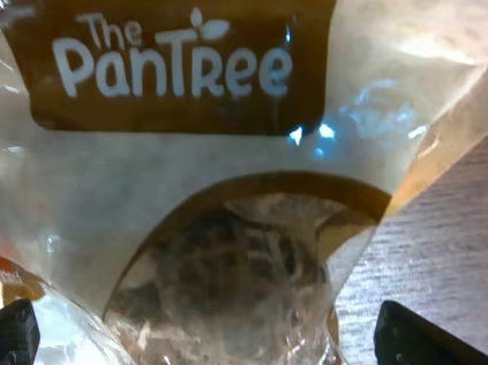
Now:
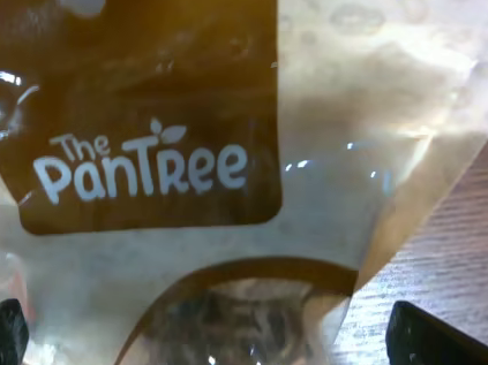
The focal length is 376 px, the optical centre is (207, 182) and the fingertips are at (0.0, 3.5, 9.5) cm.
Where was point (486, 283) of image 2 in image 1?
[469, 213]
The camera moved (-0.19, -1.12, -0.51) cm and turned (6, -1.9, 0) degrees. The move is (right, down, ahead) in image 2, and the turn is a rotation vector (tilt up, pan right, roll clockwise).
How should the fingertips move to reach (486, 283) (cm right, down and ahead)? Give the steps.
Same point in image 1: (469, 213)
Lens distortion: small
With the camera's turn undone = (469, 213) rotated by (-6, 1.9, 0) degrees = (492, 254)
Shift in y = 254 - 283 = -29 px
Pixels from centre = 254 - 182 = 72 px
Depth = (focal length * move down - pixels from centre * move ahead) / shift = (376 * (-1.12) - 72 * (-0.51)) / (-29) = (-421.12 - (-36.72)) / (-29) = -384.4 / (-29) = 13.3 cm
Right of the camera = (x - centre x) * depth / focal length = (486 - 207) * 13.3 / 376 = 9.9 cm
Down from the camera = (y - centre y) * depth / focal length = (283 - 182) * 13.3 / 376 = 3.6 cm
Offset = (right, down, depth) - fingertips = (9.9, 3.6, 13.3) - (0.0, 3.5, 9.5) = (9.9, 0.1, 3.8) cm
If I closed now, would that point be between the fingertips? no
